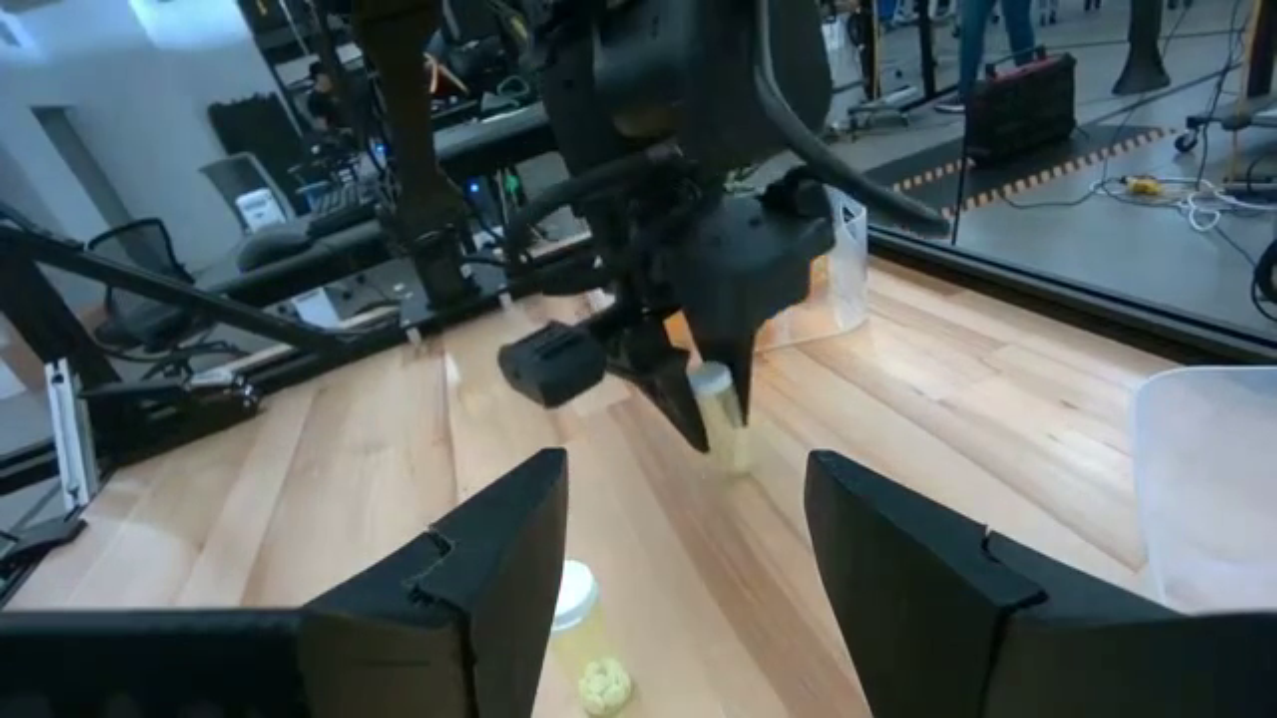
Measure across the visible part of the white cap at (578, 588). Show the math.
Actual size ≈ 2.2 cm
Opposite edges: (571, 626), (583, 566)
Apparent size = sqrt((583 - 571)^2 + (626 - 566)^2) = 61 px
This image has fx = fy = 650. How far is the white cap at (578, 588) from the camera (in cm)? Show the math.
Depth = focal length * actual size / apparent size = 650 * 2.2 / 61 = 23.4 cm
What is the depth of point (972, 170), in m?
3.116
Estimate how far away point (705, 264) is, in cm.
26.2
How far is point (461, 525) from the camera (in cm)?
7.5
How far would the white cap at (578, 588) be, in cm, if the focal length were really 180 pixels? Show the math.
Depth = focal length * actual size / apparent size = 180 * 2.2 / 61 = 6.5 cm
